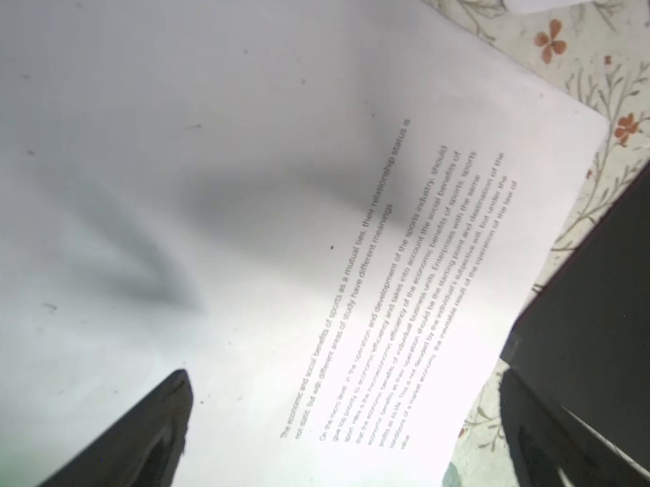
Prompt: Horizontal and vertical move so the jaws point at the paper @ (x=228, y=172)?
[A] right 4.0 centimetres, then up 4.9 centimetres
[B] right 4.0 centimetres, then down 4.9 centimetres
[C] left 4.0 centimetres, then down 4.9 centimetres
[D] left 4.0 centimetres, then up 4.9 centimetres
Response: D

Prompt: Along the approach direction, how far is the paper @ (x=228, y=172) past the fingertips?
[A] 4.3 centimetres
[B] 12.5 centimetres
[C] 2.5 centimetres
[D] 7.3 centimetres
Response: A

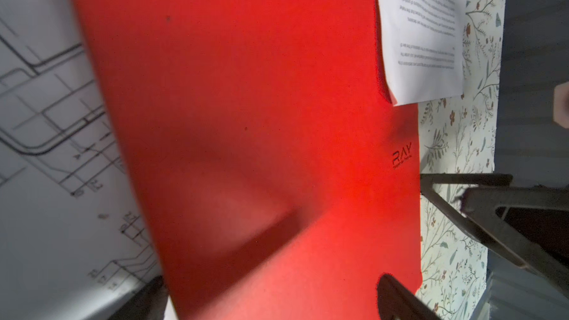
Prompt: Horizontal and vertical move so the jaws point at the paper @ (x=422, y=1)?
[A] right 12.7 centimetres, then down 12.2 centimetres
[B] left 12.7 centimetres, then up 12.2 centimetres
[C] right 12.7 centimetres, then up 12.2 centimetres
[D] left 12.7 centimetres, then down 12.2 centimetres
Response: C

Prompt: Along the approach direction, how far is the paper @ (x=422, y=1) past the fingertips?
[A] 15.2 centimetres
[B] 9.5 centimetres
[C] 24.2 centimetres
[D] 6.0 centimetres
Response: A

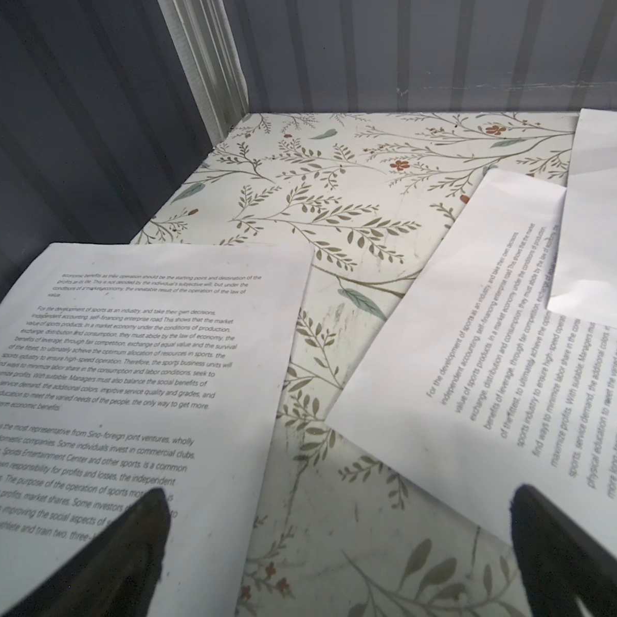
Prompt: Along the approach direction, how far is the paper @ (x=110, y=391) past the fingertips?
[A] 16.5 centimetres
[B] 8.6 centimetres
[C] 31.8 centimetres
Response: B

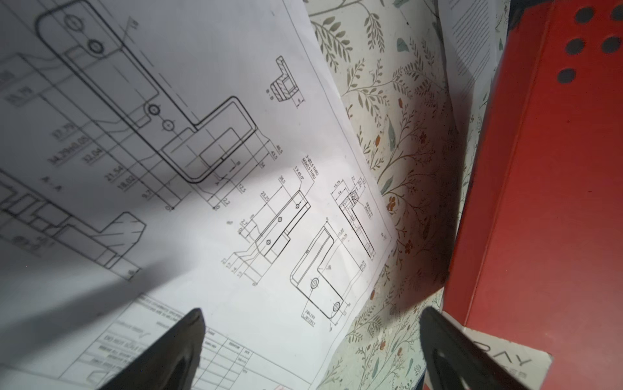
Prompt: Along the approach direction, how far is the paper @ (x=189, y=190) past the fingertips?
[A] 3.8 centimetres
[B] 2.2 centimetres
Response: A

